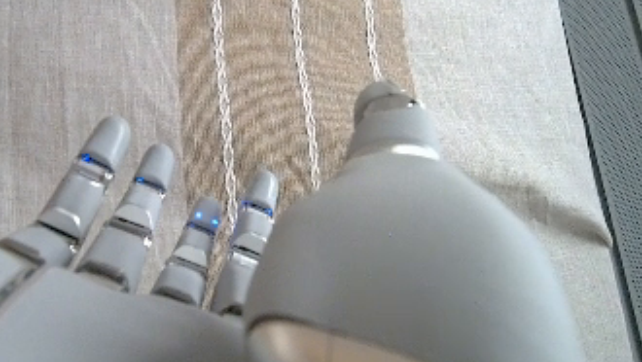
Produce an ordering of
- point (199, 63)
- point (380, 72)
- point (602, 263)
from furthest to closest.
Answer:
point (602, 263), point (380, 72), point (199, 63)

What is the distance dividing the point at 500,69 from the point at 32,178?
2.118ft

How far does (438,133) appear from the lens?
24.30 inches

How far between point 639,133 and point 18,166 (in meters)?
1.474

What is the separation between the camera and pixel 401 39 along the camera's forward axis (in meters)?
0.644

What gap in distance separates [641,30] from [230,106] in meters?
1.284

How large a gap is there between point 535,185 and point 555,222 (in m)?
0.055

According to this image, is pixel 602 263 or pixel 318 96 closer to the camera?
pixel 318 96

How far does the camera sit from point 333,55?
1.953ft

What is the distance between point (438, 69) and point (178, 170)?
0.391 m

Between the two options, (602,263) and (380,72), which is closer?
(380,72)

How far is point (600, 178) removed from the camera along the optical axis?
4.610ft

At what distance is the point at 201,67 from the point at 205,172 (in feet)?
0.407

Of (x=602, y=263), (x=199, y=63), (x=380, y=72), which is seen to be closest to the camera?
(x=199, y=63)

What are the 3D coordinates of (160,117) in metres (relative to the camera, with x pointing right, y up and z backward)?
(-0.191, 0.069, -0.484)

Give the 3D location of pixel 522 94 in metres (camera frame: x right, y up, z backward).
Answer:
(0.279, 0.115, -0.702)

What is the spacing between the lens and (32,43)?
0.448 m

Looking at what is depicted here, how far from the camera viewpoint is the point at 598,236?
27.09 inches

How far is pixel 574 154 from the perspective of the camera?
708 millimetres

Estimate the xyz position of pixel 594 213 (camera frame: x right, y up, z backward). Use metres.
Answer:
(0.362, -0.042, -0.684)

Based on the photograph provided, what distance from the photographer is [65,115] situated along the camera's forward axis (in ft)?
1.457

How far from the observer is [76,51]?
465 millimetres
